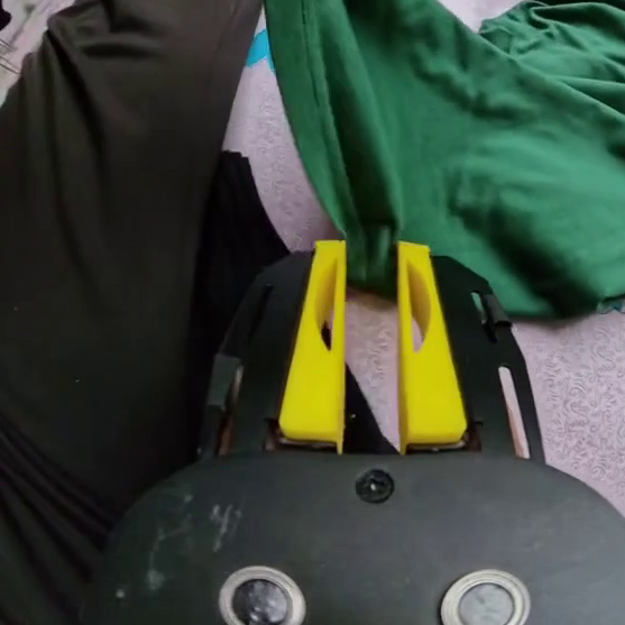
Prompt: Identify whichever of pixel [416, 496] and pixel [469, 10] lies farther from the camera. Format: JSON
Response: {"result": "pixel [469, 10]"}

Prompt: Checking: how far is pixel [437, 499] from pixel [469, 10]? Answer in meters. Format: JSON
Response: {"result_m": 0.36}

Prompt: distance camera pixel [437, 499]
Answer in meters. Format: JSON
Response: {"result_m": 0.05}

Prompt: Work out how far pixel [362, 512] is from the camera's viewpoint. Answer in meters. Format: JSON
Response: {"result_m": 0.05}

